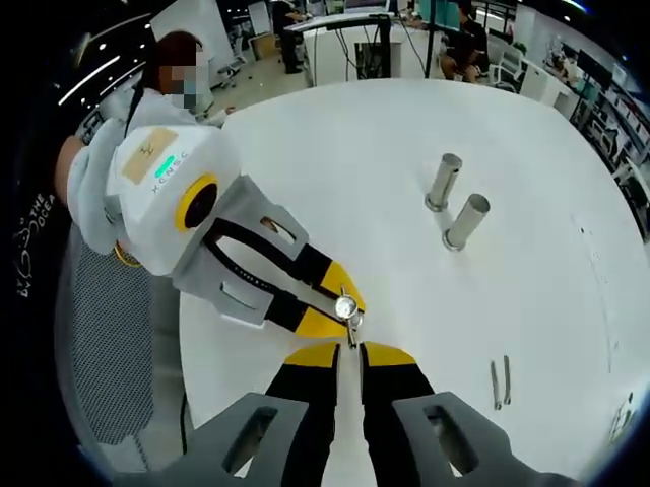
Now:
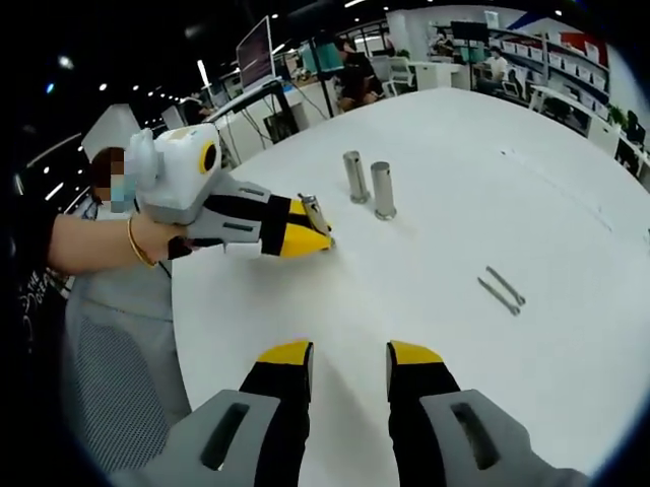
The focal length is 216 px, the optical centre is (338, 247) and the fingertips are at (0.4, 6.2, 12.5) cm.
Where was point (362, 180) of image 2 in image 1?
[448, 188]
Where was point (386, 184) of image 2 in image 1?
[473, 223]
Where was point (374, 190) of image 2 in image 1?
[457, 217]
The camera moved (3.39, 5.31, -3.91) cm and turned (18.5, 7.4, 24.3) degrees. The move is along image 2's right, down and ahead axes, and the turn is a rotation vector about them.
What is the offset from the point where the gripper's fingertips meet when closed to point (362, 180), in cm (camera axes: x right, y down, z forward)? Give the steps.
Match in image 1: (448, 188)
Lens distortion: too large to triangulate
Depth ≈ 24.8 cm
Right of the camera ≈ 2.8 cm
Down from the camera ≈ -8.1 cm
From the fingertips = (right, down, depth) - fingertips = (2.8, -8.1, 24.8) - (0.4, 6.2, 12.5) = (2.4, -14.3, 12.3) cm
Is that point where the fingertips would close? no
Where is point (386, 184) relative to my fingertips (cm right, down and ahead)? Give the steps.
Match in image 1: (473, 223)
Lens distortion: too large to triangulate
Depth ≈ 20.4 cm
Right of the camera ≈ 4.7 cm
Down from the camera ≈ -6.3 cm
From the fingertips = (right, down, depth) - fingertips = (4.7, -6.3, 20.4) - (0.4, 6.2, 12.5) = (4.3, -12.5, 7.9) cm
Is that point where the fingertips would close? no
